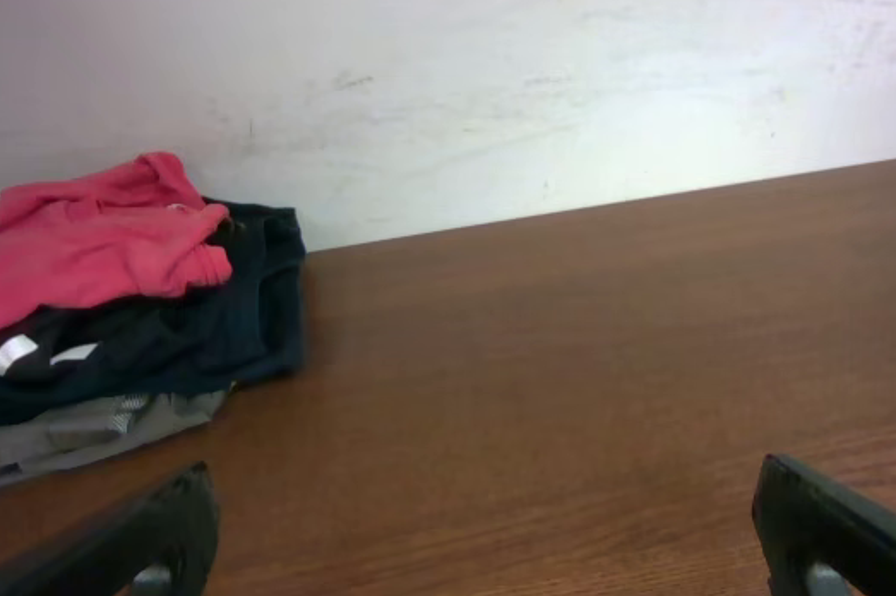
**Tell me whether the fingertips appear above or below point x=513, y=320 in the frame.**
Below

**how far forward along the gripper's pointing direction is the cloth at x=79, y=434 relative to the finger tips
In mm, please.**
201 mm

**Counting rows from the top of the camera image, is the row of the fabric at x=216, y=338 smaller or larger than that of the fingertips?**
Smaller

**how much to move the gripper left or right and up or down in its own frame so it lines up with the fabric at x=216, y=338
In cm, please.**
Left 18.6 cm; down 12.2 cm

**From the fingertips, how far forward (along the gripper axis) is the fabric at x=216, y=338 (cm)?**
25.2 cm

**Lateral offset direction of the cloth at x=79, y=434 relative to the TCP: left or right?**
Left

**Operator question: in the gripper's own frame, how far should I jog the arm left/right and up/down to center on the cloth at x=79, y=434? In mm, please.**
Left 260 mm; down 163 mm

